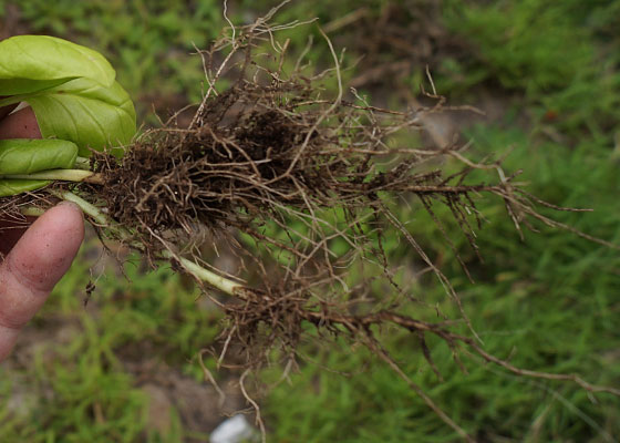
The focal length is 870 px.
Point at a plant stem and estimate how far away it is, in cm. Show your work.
Position in the image: (165, 254)
Edge pixels: (48, 189), (238, 294)
Apparent size = sqrt((238 - 48)**2 + (294 - 189)**2) = 217 px
True size ~ 7.1 cm
Depth = focal length * true size / apparent size = 870 * 7.1 / 217 = 28.5 cm
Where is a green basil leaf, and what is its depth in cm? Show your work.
Position in the image: (85, 114)
Edge pixels: (23, 100), (135, 122)
Apparent size = sqrt((135 - 23)**2 + (122 - 100)**2) = 114 px
True size ~ 3.8 cm
Depth = focal length * true size / apparent size = 870 * 3.8 / 114 = 29.0 cm
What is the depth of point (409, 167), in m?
0.281
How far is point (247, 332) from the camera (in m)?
0.280
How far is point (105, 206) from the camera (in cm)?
29.5
